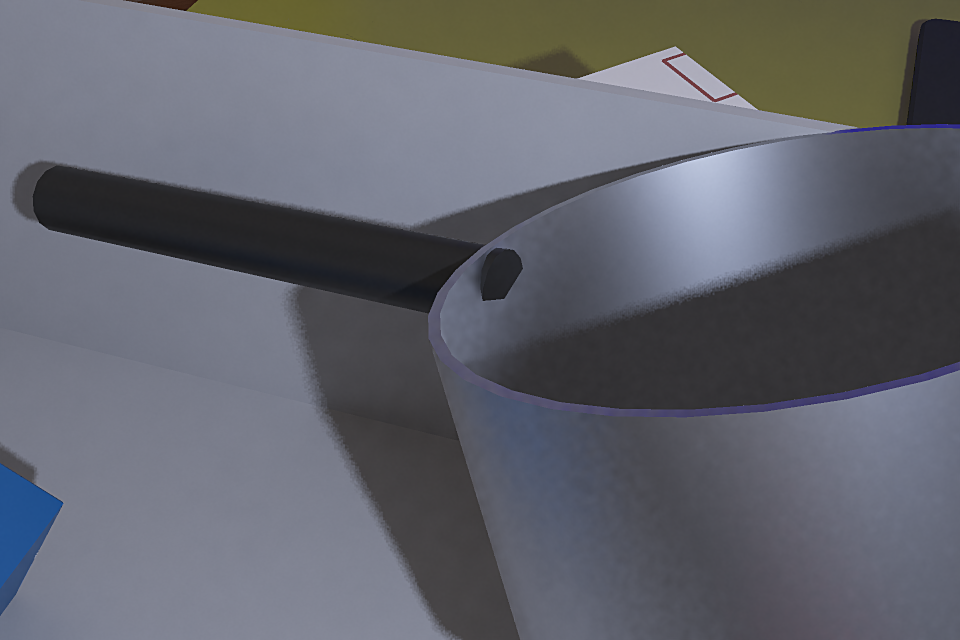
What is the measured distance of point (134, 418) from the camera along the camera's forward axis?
0.559 metres

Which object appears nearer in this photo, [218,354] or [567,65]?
[218,354]

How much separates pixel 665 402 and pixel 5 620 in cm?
23.9

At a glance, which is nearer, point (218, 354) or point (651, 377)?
point (651, 377)

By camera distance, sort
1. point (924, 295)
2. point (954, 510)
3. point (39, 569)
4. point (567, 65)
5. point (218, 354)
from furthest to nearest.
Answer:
1. point (567, 65)
2. point (218, 354)
3. point (39, 569)
4. point (924, 295)
5. point (954, 510)

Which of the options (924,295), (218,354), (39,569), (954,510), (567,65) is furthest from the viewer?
(567,65)

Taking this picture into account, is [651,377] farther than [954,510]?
Yes

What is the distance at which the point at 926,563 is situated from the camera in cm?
27.2

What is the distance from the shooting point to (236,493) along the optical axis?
1.735 feet

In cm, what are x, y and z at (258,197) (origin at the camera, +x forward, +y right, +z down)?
(50.0, -7.8, -4.3)

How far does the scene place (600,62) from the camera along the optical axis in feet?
2.477

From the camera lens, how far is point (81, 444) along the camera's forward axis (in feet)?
1.801

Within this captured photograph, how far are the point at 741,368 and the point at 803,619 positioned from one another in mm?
163

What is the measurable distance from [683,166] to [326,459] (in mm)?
199

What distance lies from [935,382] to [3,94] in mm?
369

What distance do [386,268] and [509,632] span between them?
0.501 feet

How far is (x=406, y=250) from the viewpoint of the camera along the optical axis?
39.2 centimetres

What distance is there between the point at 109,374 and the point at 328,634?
0.162 metres

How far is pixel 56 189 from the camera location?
45.8 centimetres

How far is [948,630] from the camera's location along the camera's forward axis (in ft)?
0.912

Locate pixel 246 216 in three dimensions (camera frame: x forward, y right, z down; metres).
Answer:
(0.421, -0.069, -0.031)

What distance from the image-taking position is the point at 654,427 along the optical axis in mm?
270

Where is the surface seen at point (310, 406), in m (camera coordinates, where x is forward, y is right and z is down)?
(0.562, -0.067, 0.034)
